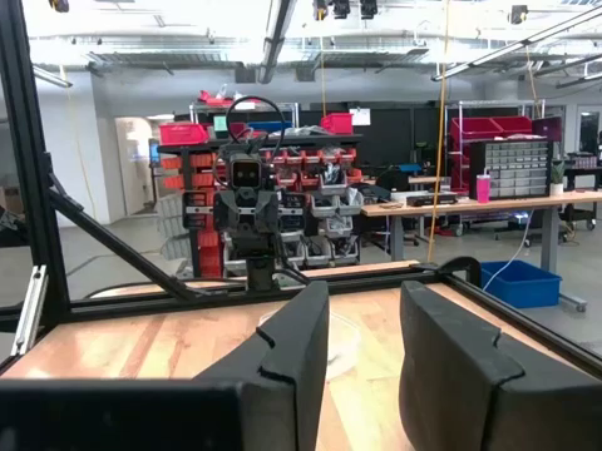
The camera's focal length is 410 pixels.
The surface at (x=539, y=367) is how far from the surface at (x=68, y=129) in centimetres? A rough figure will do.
586 cm

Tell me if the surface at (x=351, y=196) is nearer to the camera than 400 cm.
yes

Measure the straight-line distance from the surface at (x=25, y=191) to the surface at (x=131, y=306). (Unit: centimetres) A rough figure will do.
25 cm

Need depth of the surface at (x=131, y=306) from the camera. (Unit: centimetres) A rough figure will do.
74 cm

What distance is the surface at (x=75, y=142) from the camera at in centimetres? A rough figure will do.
505 cm

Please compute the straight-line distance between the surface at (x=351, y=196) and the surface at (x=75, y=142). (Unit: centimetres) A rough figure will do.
414 cm

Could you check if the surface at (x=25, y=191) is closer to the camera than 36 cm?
no

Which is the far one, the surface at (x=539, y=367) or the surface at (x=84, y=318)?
the surface at (x=84, y=318)

